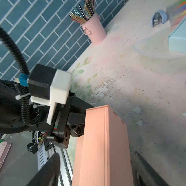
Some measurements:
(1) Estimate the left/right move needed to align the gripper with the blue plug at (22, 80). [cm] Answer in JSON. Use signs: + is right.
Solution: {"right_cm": -8.7}
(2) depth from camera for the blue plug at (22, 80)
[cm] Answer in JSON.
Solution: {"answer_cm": 13.1}
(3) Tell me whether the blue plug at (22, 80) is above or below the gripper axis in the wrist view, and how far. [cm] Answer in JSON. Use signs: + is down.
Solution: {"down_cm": -4.6}
